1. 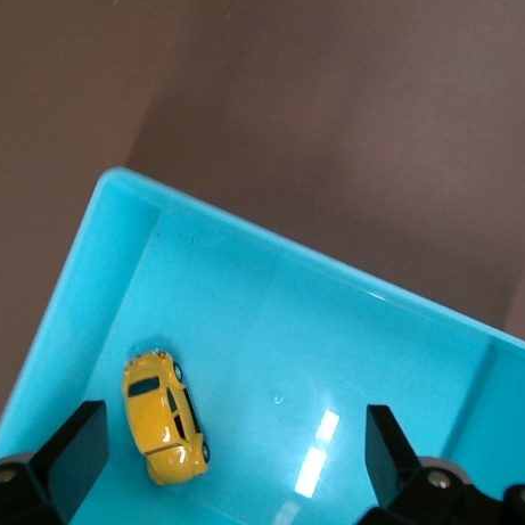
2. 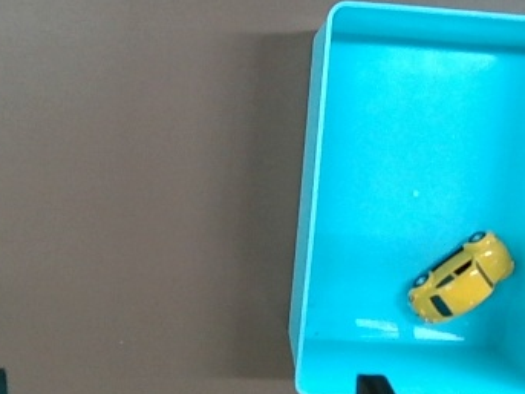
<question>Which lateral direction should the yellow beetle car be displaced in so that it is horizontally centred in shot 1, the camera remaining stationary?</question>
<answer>right</answer>
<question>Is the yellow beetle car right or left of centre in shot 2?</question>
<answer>right</answer>
